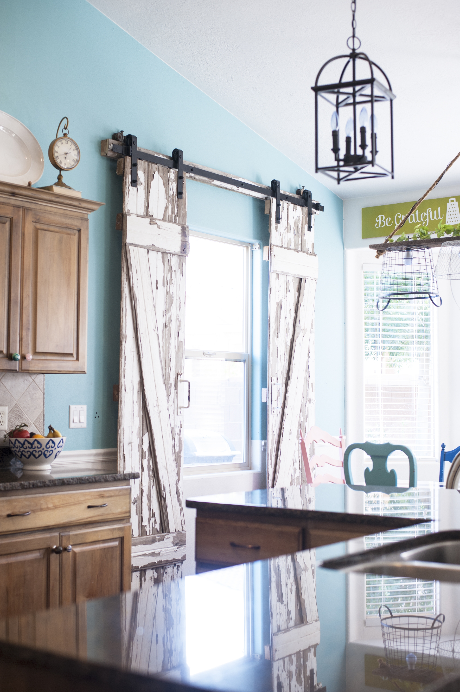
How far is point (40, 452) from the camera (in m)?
2.947
